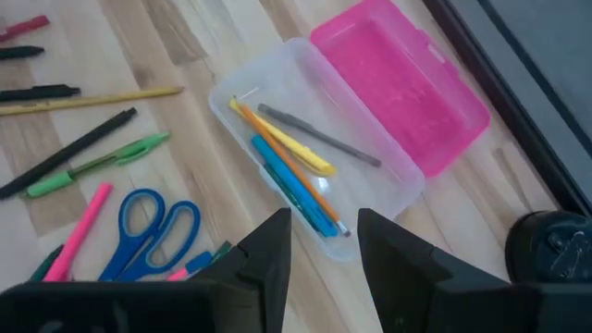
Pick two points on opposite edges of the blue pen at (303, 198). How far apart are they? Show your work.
Physical size: about 13.3 cm
Opposite edges: (254, 136), (333, 236)
Size in pixels = sqrt((333 - 254)^2 + (236 - 136)^2) = 127 px
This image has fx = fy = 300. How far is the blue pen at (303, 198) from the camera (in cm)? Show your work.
Depth = focal length * physical size / size in pixels = 300 * 13.3 / 127 = 31.4 cm
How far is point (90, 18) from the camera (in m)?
0.331
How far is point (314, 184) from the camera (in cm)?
32.7
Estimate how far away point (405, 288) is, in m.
0.070
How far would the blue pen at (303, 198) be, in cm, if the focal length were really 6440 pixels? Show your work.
Depth = focal length * physical size / size in pixels = 6440 * 13.3 / 127 = 674.4 cm
